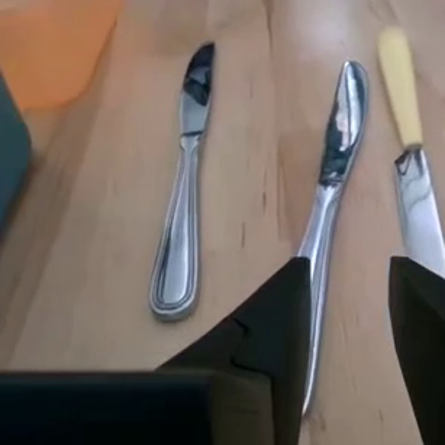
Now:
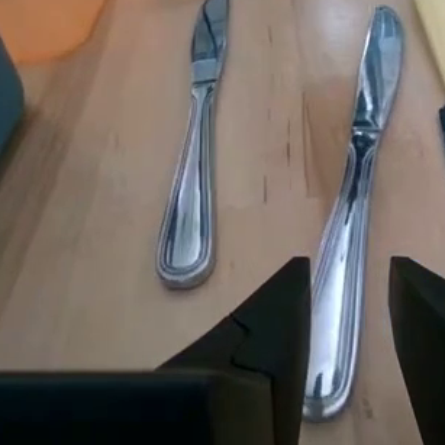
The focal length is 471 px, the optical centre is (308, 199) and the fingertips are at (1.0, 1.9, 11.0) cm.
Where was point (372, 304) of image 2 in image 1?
[329, 331]
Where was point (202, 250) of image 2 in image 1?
[188, 287]
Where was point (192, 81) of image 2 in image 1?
[180, 133]
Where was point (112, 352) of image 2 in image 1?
[111, 366]
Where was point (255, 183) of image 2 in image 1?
[235, 228]
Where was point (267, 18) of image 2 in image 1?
[249, 72]
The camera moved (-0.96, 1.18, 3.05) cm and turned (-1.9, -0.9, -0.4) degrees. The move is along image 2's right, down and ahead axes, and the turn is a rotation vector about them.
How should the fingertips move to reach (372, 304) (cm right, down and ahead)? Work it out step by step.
Match in image 1: (329, 331)
Lens distortion: small
Corrected for the turn = (329, 331) rotated by (1.9, 0.9, 0.4) degrees = (335, 315)
Disparity in x = 335 - 372 = -37 px
Pixels from centre = 335 - 308 = 27 px
Depth = (focal length × move right - pixels from centre × move ahead) / disparity = (471 × (-0.96) - 27 × 3.05) / (-37) = (-452.16 - 82.35) / (-37) = -534.51 / (-37) = 14.4 cm
Right of the camera = (x - centre x) × depth / focal length = (372 - 308) × 14.4 / 471 = 2.0 cm
Down from the camera = (y - centre y) × depth / focal length = (304 - 199) × 14.4 / 471 = 3.2 cm
Offset = (right, down, depth) - fingertips = (2.0, 3.2, 14.4) - (1.0, 1.9, 11.0) = (1.0, 1.3, 3.4) cm
Would closing now pinch that exact spot? no
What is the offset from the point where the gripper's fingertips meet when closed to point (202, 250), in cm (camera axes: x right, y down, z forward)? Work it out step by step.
Match in image 1: (188, 287)
Lens distortion: small
Corrected for the turn = (188, 287) rotated by (1.9, 0.9, 0.4) degrees = (196, 270)
Disparity in y = 270 - 250 = 20 px
Pixels from centre = 270 - 199 = 71 px
Depth = (focal length × move down - pixels from centre × move ahead) / disparity = (471 × 1.18 - 71 × 3.05) / 20 = (555.78 - 216.55) / 20 = 339.23 / 20 = 17.0 cm
Right of the camera = (x - centre x) × depth / focal length = (202 - 308) × 17.0 / 471 = -3.8 cm
Down from the camera = (y - centre y) × depth / focal length = (250 - 199) × 17.0 / 471 = 1.8 cm
Offset = (right, down, depth) - fingertips = (-3.8, 1.8, 17.0) - (1.0, 1.9, 11.0) = (-4.8, -0.1, 6.0) cm
Would closing now pinch that exact spot? no
